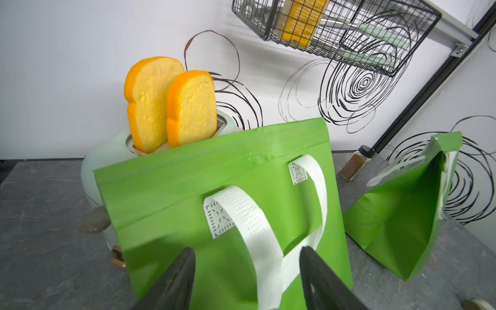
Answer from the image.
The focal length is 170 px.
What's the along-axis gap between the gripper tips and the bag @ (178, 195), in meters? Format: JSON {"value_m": 0.028}
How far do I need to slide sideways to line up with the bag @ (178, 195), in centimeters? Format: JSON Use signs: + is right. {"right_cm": -4.4}
